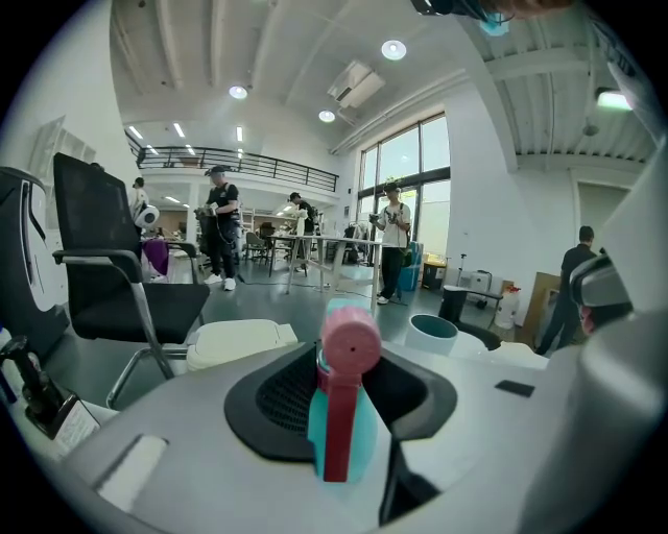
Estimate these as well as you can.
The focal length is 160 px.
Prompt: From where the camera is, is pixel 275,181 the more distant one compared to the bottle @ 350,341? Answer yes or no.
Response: Yes.

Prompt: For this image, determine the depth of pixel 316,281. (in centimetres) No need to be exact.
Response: Estimated at 270 cm.

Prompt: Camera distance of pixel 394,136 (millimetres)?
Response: It's roughly 3905 mm from the lens.

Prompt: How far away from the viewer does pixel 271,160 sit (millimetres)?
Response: 4731 mm from the camera.

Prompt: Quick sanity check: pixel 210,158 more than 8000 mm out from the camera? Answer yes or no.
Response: No.

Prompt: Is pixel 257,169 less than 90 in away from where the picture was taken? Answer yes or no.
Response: No.

